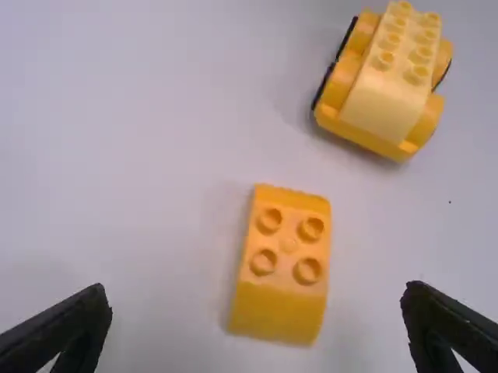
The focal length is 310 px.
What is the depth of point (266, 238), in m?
0.11
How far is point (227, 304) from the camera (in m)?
0.12
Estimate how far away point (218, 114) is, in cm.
16.4
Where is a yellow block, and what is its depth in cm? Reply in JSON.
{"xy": [278, 301], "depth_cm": 10.6}
